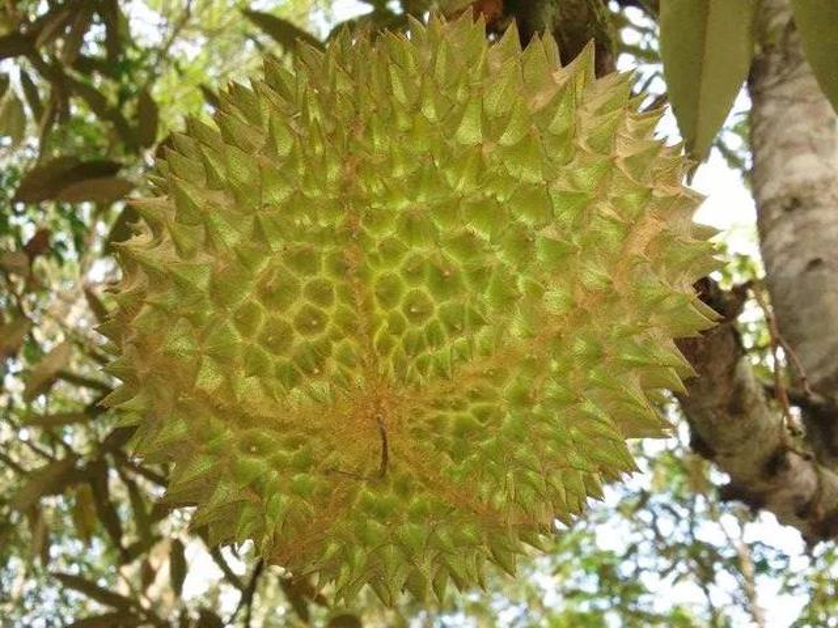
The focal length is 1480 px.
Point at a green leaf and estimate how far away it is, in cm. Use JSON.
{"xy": [60, 177], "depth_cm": 156.8}
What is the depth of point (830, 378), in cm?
130.8
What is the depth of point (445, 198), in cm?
89.3
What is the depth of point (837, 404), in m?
1.299
